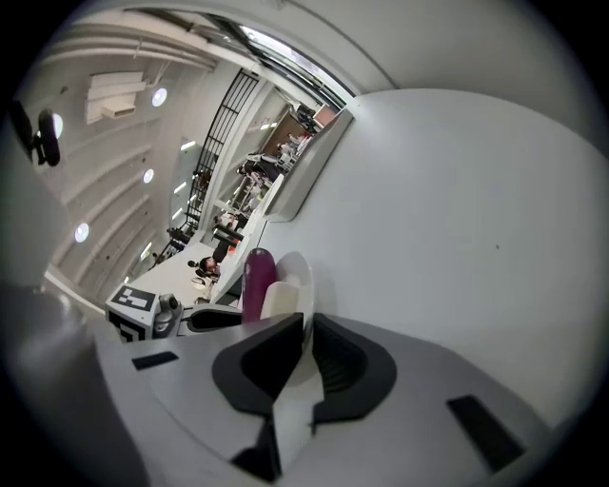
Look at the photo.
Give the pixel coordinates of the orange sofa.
No orange sofa in view, so I can't say.

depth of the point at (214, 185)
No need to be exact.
Depth: 4.5 meters.

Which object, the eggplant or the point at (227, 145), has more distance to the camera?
I'd go with the point at (227, 145).

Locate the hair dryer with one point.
The camera can't see the hair dryer from here.

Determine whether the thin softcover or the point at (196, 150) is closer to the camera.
I don't see any thin softcover in this image.

